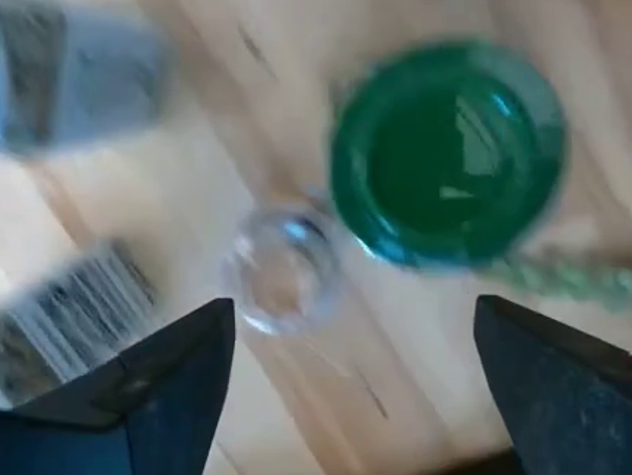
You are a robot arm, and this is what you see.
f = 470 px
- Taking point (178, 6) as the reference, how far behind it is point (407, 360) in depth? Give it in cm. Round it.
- 4 cm
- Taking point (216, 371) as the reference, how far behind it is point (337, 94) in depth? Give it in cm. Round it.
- 10 cm
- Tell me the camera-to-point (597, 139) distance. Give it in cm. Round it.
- 19 cm
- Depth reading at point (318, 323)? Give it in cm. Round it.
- 23 cm
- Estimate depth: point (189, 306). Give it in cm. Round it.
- 23 cm
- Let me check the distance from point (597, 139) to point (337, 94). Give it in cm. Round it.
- 11 cm
